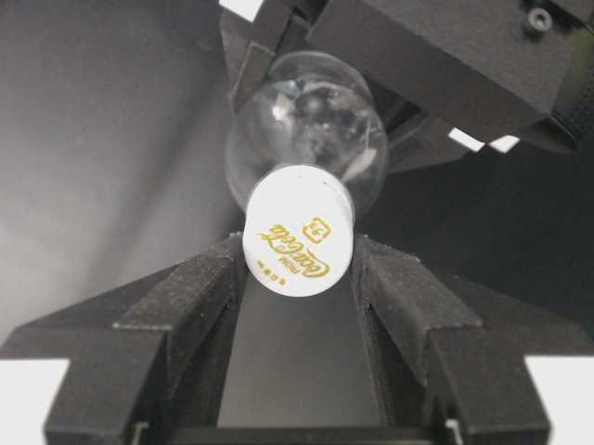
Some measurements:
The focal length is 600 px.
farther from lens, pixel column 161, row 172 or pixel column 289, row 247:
Pixel column 161, row 172
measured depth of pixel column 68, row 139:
359 millimeters
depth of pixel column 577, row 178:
357 millimeters
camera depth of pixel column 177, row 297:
105 millimeters
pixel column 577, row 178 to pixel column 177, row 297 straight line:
318 millimeters
